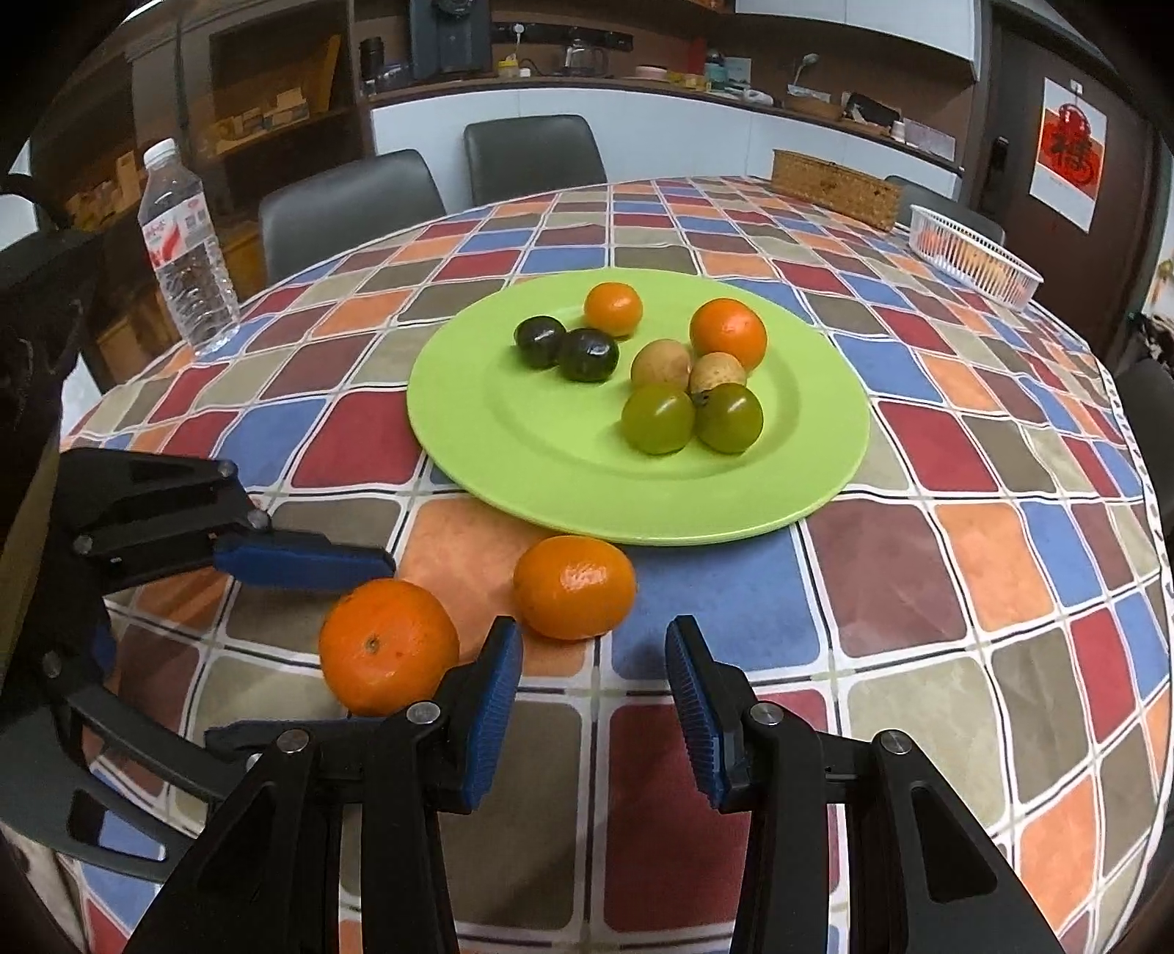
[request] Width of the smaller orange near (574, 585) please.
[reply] About 1.4in across.
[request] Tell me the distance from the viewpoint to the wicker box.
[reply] Roughly 23.2in from the viewpoint.
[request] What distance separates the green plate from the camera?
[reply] The green plate sits about 6.6in away.
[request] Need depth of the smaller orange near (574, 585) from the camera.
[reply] Maybe 4.7in.
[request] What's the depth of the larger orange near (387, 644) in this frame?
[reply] About 3.9in.
